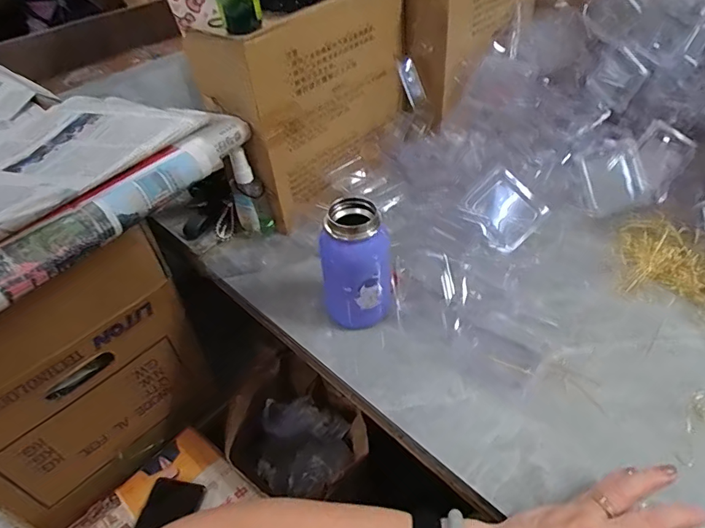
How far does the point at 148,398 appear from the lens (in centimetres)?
71.3

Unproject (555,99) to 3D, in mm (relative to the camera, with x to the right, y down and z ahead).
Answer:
(312, -252, 715)

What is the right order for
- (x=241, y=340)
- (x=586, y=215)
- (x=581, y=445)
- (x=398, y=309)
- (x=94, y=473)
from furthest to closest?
1. (x=241, y=340)
2. (x=94, y=473)
3. (x=586, y=215)
4. (x=398, y=309)
5. (x=581, y=445)

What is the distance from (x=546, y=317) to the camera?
1.721ft

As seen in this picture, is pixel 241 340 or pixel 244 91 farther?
pixel 241 340

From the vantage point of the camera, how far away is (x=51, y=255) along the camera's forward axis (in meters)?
0.424

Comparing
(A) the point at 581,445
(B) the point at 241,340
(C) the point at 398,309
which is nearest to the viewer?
(A) the point at 581,445

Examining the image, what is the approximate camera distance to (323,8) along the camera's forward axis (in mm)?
562

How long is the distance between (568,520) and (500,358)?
0.170m

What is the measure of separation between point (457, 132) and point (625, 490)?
548 mm

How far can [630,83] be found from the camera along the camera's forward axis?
711 mm

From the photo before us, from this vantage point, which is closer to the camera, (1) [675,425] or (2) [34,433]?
(1) [675,425]

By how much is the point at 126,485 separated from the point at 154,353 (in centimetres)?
21.0

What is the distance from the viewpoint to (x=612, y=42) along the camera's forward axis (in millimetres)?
706

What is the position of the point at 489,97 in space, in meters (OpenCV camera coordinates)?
(0.222, -0.269, 0.755)

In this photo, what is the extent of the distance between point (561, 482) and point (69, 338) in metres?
0.553

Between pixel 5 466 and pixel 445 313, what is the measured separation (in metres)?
0.582

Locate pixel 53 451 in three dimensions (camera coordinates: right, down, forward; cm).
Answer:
(-40.3, 25.3, 62.7)

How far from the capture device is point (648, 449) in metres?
0.415

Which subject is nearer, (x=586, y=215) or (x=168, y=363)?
(x=586, y=215)

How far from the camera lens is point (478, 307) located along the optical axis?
527 millimetres

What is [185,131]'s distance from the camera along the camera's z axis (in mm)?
544

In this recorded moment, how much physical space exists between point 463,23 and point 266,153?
34.9cm
